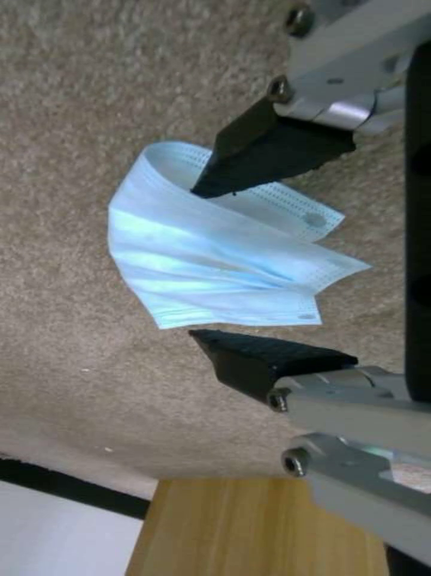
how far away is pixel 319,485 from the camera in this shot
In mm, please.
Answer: 71 millimetres or so.
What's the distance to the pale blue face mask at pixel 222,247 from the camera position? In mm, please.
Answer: The camera is 157 millimetres from the pale blue face mask at pixel 222,247.
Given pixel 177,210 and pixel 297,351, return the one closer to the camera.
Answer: It looks like pixel 297,351 is nearer.
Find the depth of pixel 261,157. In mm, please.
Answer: Approximately 97 millimetres.
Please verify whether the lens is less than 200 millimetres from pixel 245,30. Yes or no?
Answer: yes
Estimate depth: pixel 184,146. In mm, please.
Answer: That's 136 millimetres.
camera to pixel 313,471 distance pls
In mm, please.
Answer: 73 millimetres.
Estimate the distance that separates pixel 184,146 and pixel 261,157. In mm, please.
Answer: Close to 49 millimetres.
